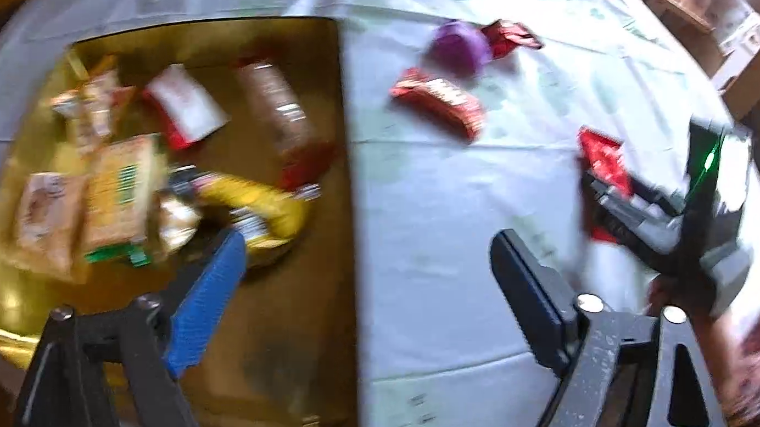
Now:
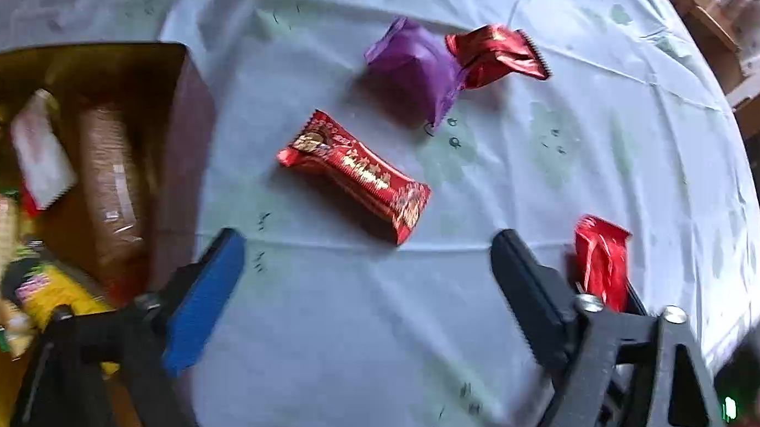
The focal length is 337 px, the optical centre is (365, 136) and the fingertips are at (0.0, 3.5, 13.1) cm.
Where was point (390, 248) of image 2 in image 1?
[466, 144]
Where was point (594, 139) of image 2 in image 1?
[583, 89]
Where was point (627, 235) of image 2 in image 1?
[620, 145]
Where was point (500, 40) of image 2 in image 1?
[507, 27]
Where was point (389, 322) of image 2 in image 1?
[476, 189]
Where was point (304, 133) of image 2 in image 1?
[403, 79]
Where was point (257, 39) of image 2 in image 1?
[354, 31]
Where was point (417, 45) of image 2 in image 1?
[462, 29]
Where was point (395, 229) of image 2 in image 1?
[467, 132]
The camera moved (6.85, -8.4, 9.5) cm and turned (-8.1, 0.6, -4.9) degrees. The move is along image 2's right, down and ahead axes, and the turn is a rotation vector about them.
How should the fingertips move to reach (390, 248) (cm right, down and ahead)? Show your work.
Match in image 1: (466, 144)
Lens distortion: small
With the camera's turn undone = (466, 144) rotated by (8.1, -0.6, 4.9) degrees = (464, 105)
Disparity in y = 105 - 248 = -143 px
Pixels from centre = 105 - 136 = -31 px
Depth = (focal length × move down - pixels from centre × move ahead) / disparity = (337 × (-8.4) - (-31) × 9.5) / (-143) = (-2830.8 - (-294.5)) / (-143) = -2536.3 / (-143) = 17.7 cm
Right of the camera ≈ 1.3 cm
Down from the camera ≈ 6.2 cm
Offset = (right, down, depth) - fingertips = (1.3, 6.2, 17.7) - (0.0, 3.5, 13.1) = (1.3, 2.7, 4.6) cm
Would closing now pinch that exact spot? no
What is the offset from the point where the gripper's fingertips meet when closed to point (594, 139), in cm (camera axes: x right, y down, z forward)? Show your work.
Match in image 1: (583, 89)
Lens distortion: too large to triangulate
Depth by eye ≈ 23.6 cm
Right of the camera ≈ 19.2 cm
Down from the camera ≈ 0.3 cm
Offset = (right, down, depth) - fingertips = (19.2, 0.3, 23.6) - (0.0, 3.5, 13.1) = (19.2, -3.2, 10.5) cm
Would closing now pinch that exact spot? no
